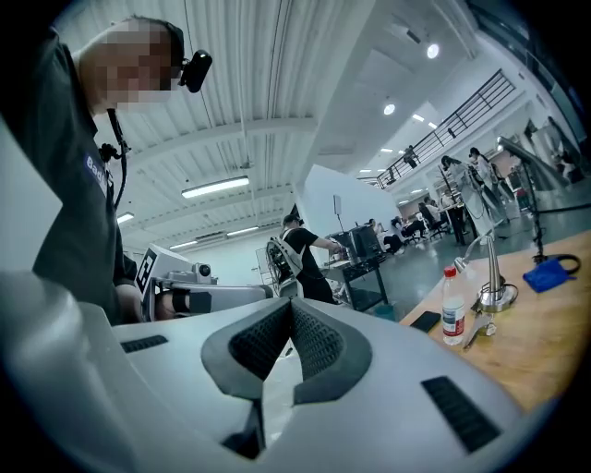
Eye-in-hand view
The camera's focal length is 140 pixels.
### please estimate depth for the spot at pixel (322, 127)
66.3 inches

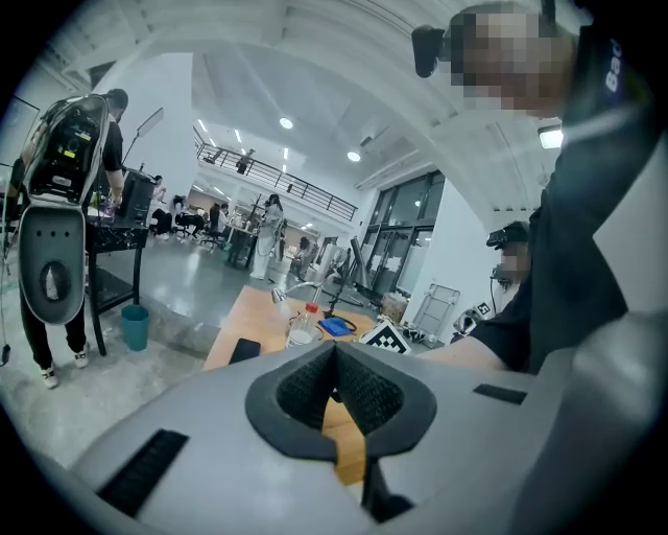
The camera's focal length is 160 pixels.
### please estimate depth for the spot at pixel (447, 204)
115.6 inches

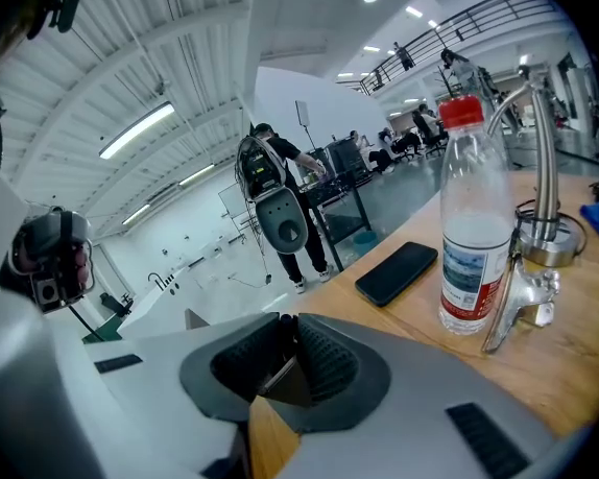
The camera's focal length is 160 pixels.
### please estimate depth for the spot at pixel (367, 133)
130.0 inches

